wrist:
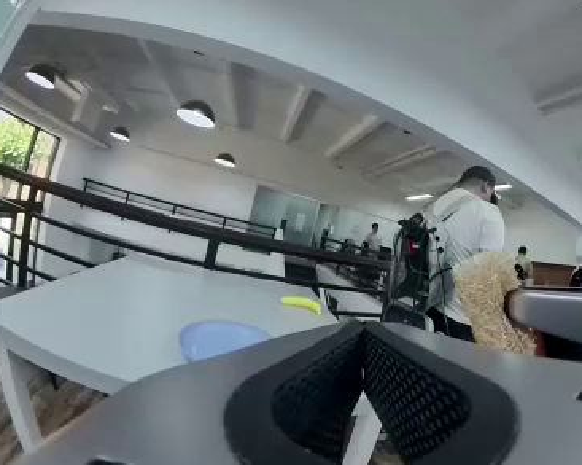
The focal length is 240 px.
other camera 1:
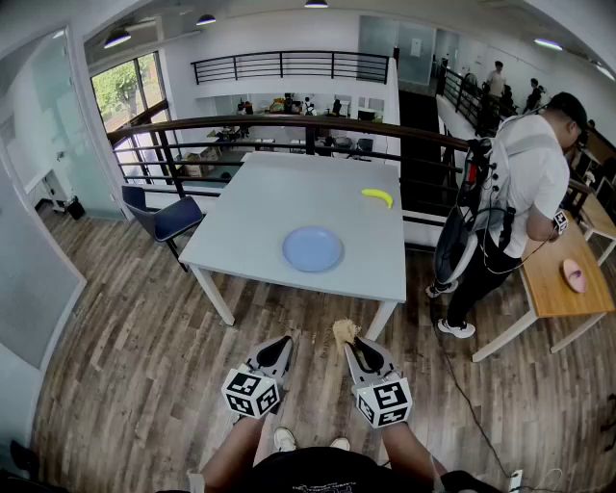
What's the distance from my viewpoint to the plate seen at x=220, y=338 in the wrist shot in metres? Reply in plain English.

I'd say 0.67 metres.

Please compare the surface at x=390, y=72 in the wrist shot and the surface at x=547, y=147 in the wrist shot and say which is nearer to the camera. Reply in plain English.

the surface at x=390, y=72 in the wrist shot

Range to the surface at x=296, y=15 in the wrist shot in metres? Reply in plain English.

Looks like 1.48 metres.

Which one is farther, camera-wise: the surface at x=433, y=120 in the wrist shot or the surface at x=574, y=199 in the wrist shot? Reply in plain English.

The farther one is the surface at x=574, y=199 in the wrist shot.

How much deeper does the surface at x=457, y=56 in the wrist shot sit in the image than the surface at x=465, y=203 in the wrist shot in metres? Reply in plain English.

0.79 metres, approximately.

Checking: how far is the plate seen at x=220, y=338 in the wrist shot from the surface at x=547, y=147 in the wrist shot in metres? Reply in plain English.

Looks like 4.28 metres.

